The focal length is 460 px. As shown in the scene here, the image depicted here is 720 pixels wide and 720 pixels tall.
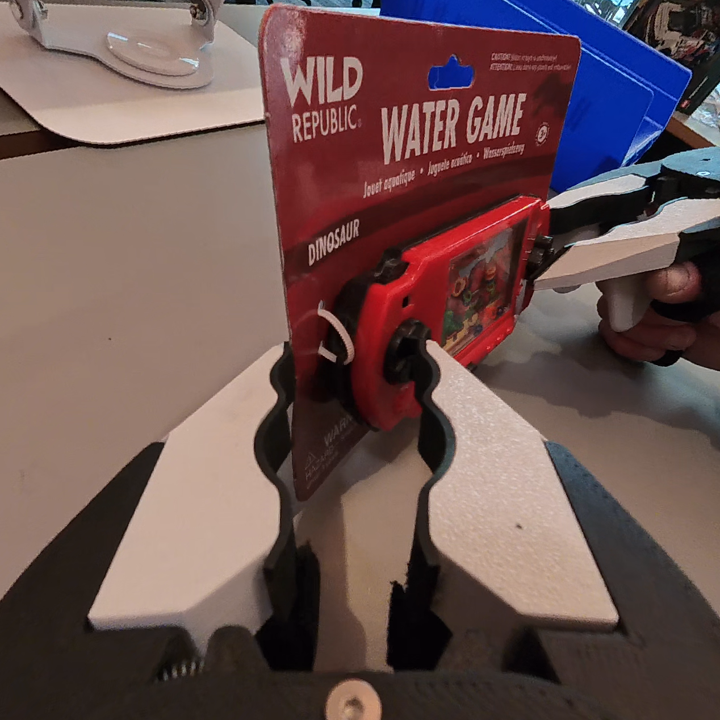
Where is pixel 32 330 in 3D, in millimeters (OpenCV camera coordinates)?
(-136, -11, 190)

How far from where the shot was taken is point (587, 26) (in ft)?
1.821

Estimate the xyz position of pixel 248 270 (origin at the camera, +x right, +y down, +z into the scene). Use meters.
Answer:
(-0.061, -0.048, 0.255)

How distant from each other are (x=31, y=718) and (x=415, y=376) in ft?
0.324

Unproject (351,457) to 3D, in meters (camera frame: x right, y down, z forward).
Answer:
(-0.004, 0.044, 0.201)

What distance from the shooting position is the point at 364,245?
5.67 inches

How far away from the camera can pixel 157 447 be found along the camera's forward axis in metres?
0.090

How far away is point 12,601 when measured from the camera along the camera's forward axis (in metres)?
0.061

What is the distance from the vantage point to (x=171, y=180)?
28.2cm

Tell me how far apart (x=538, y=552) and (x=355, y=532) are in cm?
12.2

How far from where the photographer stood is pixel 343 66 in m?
0.116

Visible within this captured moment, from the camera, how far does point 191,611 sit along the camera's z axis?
60 mm

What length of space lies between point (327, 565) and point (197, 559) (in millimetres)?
112

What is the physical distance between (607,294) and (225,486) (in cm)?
23.0

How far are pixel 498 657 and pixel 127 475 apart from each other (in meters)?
0.069

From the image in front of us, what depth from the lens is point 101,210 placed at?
0.247m

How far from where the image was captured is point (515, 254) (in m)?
0.205
